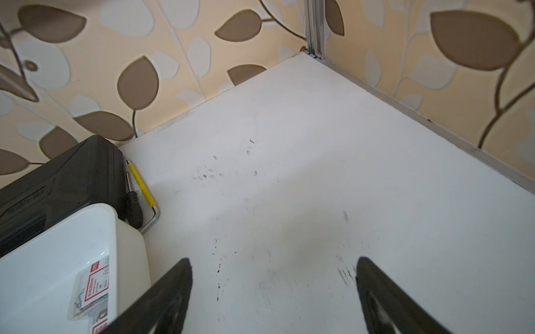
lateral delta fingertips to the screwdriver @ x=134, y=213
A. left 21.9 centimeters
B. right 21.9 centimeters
A
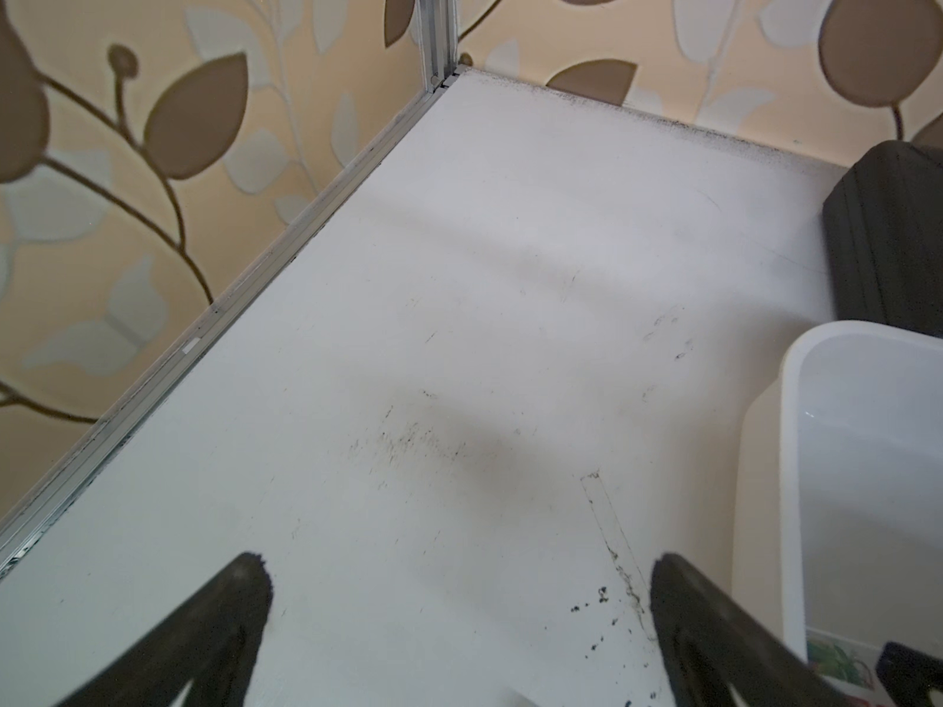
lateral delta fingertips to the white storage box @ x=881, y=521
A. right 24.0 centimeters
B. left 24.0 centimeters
A
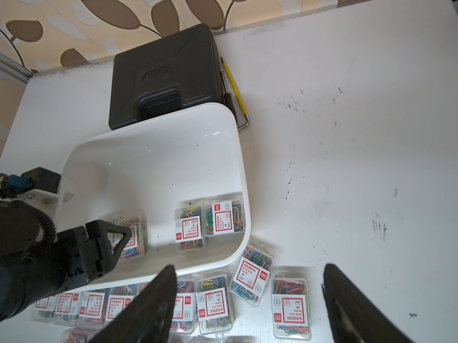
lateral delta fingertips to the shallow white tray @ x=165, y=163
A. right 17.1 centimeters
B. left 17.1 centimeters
B
